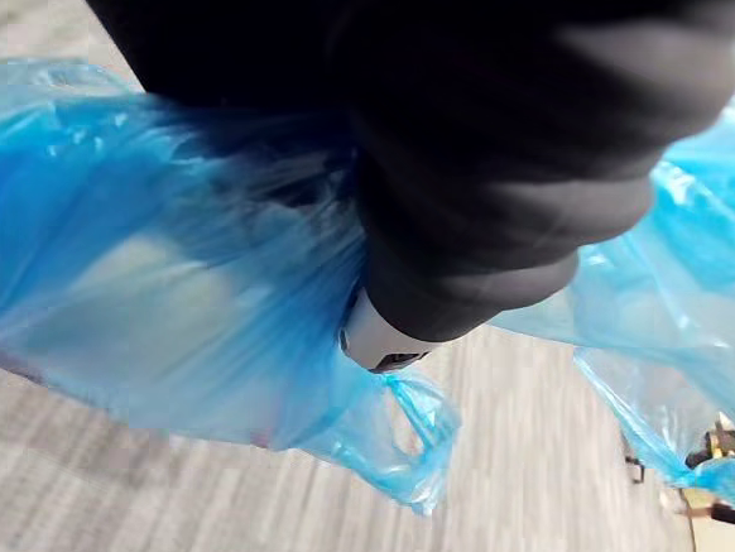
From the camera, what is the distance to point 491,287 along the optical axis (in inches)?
2.96

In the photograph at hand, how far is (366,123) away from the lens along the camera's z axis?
0.067 m

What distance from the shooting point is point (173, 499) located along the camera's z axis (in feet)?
1.936

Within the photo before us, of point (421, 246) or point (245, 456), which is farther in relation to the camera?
point (245, 456)

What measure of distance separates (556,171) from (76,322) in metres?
0.148

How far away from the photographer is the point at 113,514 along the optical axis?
529mm

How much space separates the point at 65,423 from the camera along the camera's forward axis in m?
0.519

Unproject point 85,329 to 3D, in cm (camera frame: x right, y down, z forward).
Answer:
(-9.5, 1.8, 13.0)

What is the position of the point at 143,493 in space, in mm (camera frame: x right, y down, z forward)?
(-338, 328, 563)

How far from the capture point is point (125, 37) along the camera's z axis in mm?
101

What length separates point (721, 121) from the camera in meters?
0.121

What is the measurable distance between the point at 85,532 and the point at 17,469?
12.4 centimetres

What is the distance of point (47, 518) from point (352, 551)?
591 millimetres

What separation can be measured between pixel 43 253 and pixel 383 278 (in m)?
0.113

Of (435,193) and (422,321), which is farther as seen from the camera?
(422,321)

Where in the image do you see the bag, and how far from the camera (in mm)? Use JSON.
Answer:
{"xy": [157, 301], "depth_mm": 127}

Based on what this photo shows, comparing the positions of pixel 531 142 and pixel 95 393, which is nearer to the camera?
pixel 531 142

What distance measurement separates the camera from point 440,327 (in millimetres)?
94
